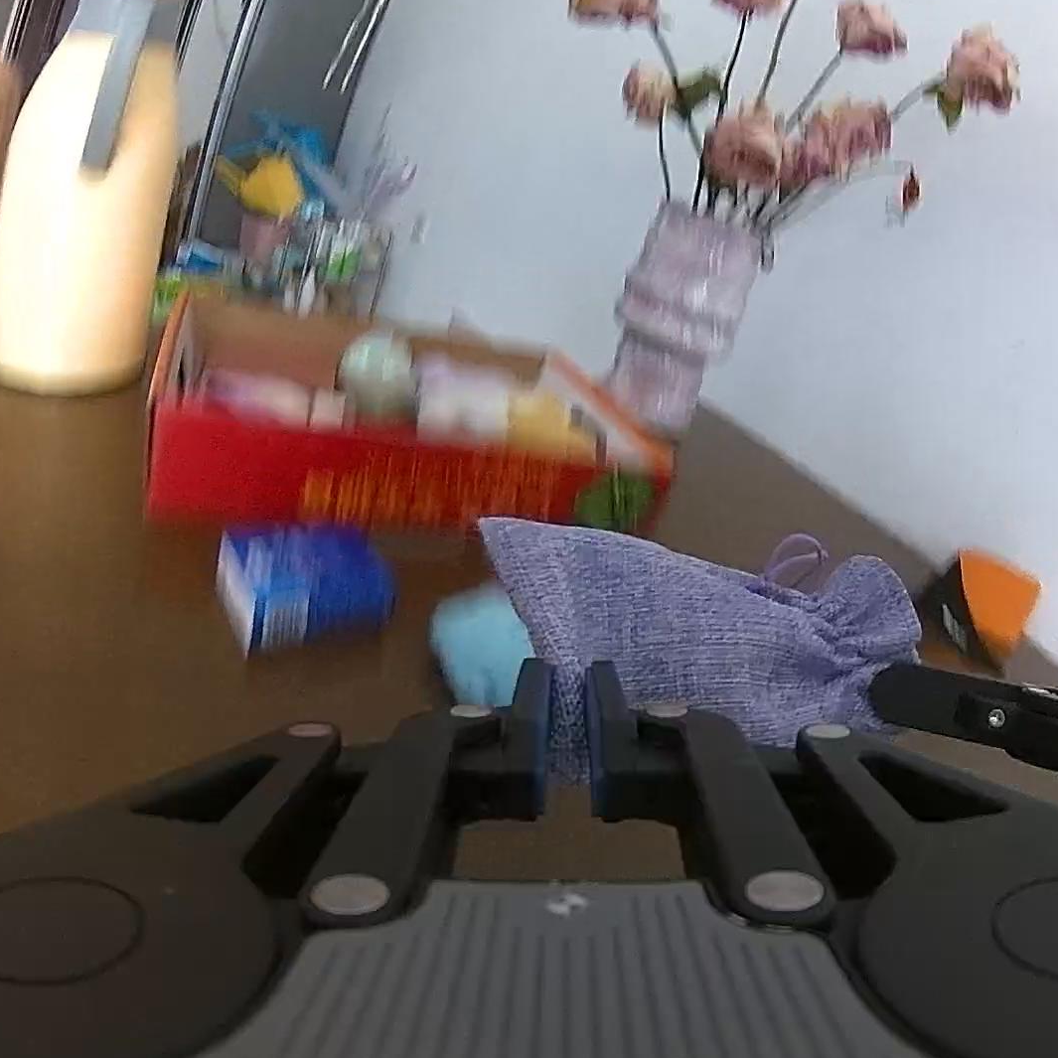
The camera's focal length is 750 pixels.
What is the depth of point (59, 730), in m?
0.22
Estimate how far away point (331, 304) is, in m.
2.12
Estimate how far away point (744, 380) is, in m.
0.98
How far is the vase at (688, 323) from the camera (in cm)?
80.7
